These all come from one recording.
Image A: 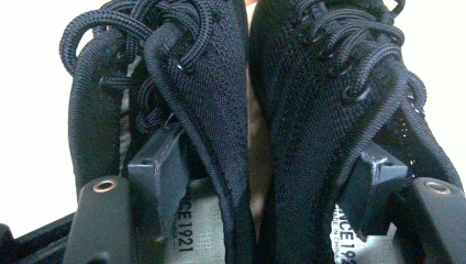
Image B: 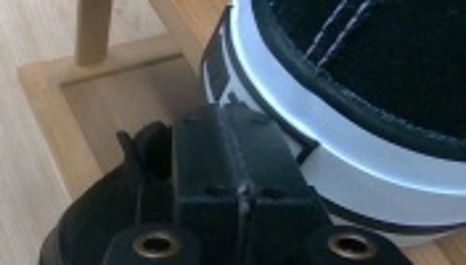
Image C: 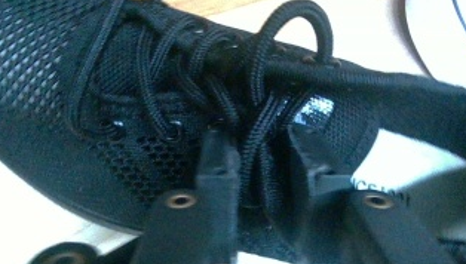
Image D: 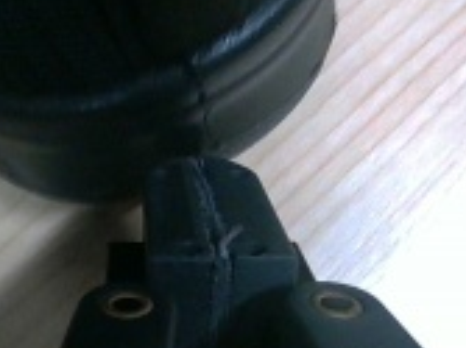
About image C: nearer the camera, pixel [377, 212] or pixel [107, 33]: pixel [377, 212]
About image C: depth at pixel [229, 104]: 11.2 cm
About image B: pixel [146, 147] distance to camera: 18.9 cm
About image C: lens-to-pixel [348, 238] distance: 7.5 cm
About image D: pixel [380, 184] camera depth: 13.2 cm
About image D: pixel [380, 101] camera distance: 13.7 cm
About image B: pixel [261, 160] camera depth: 9.2 cm
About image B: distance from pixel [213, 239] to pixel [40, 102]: 27.7 cm
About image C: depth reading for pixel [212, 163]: 8.4 cm
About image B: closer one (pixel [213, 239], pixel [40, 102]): pixel [213, 239]
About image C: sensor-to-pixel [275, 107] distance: 10.8 cm
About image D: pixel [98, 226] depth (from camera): 12.4 cm
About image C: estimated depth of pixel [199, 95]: 11.9 cm
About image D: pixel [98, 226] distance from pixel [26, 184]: 1.7 cm
